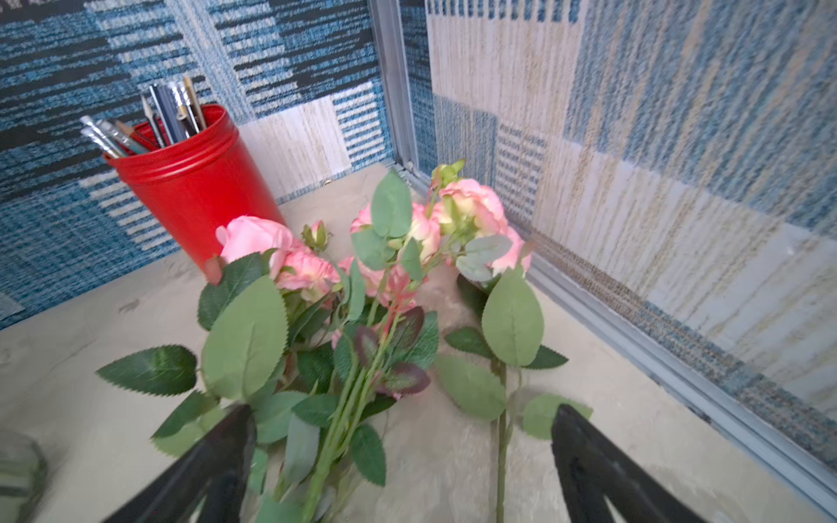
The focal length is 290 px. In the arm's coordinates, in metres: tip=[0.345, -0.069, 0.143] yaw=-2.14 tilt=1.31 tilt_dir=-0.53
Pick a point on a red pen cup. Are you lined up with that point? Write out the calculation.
Red pen cup: pixel (195, 190)
Spot straight below the gripper: (444, 515)
Gap right in the image ~ -0.203 m
Gap up in the image ~ 0.199 m
Image right, in the arm's axes = (cos(yaw), sin(yaw)) = (cos(-2.14), sin(-2.14)) = (-0.539, -0.842)
Image up, in the arm's axes = (-sin(yaw), cos(yaw)) = (0.842, -0.539)
Move = gap right * image right + gap up * image up = -0.203 * (-0.539, -0.842) + 0.199 * (0.842, -0.539) = (0.277, 0.064) m
Goal = tip + move = (0.345, -0.069) + (0.277, 0.064) = (0.622, -0.005) m
Length of the move = sqrt(0.277**2 + 0.064**2) = 0.284 m
Lined up (within 0.02 m)? 0.284 >= 0.02, so no
